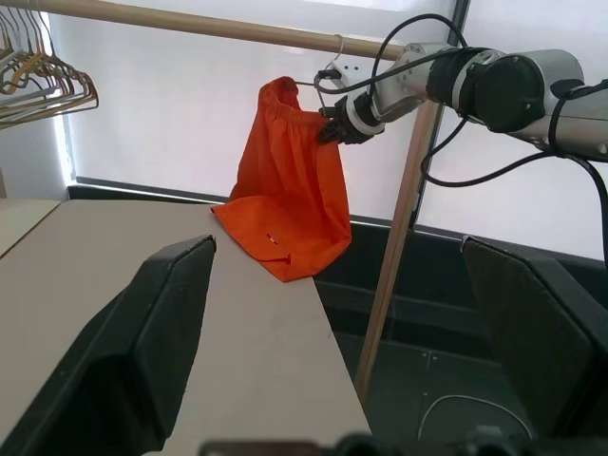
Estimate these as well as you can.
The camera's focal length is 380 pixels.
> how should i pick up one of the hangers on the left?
lift it gently by its hook
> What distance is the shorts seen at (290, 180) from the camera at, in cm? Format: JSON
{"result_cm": 62.0}
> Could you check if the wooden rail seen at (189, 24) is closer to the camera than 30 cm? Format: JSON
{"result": false}
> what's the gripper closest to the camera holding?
nothing, its jaws are open and empty
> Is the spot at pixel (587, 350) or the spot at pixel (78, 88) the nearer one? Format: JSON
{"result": "spot at pixel (587, 350)"}
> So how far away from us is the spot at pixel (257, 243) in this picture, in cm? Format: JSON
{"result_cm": 55.9}
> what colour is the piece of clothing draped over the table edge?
it's bright orange, leaning towards red.
